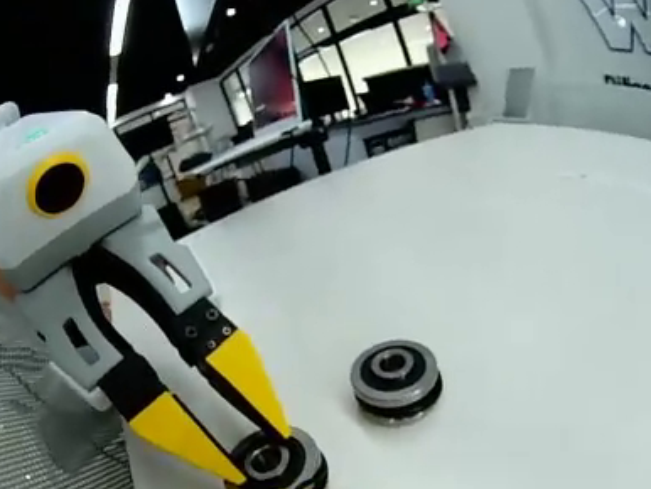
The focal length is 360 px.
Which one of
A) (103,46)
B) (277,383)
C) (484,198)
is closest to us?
(277,383)

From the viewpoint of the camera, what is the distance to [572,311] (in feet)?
0.59

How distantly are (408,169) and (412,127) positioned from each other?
1.72 metres

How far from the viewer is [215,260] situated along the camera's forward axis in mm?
416

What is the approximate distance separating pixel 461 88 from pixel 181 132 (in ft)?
11.76

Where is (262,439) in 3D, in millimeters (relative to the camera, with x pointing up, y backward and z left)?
(-80, -130, 26)

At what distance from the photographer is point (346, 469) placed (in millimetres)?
128

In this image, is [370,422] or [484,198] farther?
[484,198]

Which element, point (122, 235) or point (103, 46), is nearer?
point (122, 235)

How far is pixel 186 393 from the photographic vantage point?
0.654 feet

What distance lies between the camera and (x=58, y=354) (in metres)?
0.11

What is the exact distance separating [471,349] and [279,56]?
0.74 m

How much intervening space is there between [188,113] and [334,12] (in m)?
2.32

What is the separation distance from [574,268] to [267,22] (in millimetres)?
4612

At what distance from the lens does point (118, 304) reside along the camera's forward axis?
0.39 metres

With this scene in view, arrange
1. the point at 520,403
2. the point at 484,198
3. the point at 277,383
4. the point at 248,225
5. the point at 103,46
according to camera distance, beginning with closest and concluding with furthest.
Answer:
1. the point at 520,403
2. the point at 277,383
3. the point at 484,198
4. the point at 248,225
5. the point at 103,46

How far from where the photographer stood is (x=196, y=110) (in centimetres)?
447.7

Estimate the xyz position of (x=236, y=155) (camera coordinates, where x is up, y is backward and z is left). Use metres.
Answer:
(0.185, -0.699, 0.175)

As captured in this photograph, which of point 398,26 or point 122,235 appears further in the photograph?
point 398,26

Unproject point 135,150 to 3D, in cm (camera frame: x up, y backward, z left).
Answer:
(98.8, -305.6, 179.3)

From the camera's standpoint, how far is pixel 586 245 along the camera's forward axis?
0.796 ft

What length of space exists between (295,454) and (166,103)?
5295 mm

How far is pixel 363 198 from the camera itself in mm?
486
